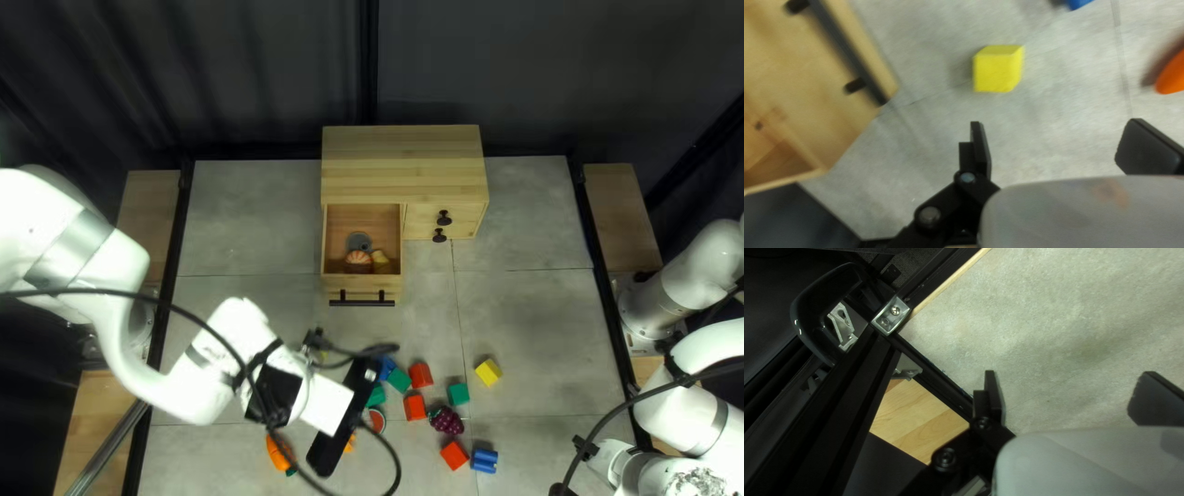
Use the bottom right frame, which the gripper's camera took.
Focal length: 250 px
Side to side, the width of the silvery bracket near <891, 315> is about 20 millimetres.
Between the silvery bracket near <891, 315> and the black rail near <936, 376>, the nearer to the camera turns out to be the silvery bracket.
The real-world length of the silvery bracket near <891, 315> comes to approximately 34 millimetres.
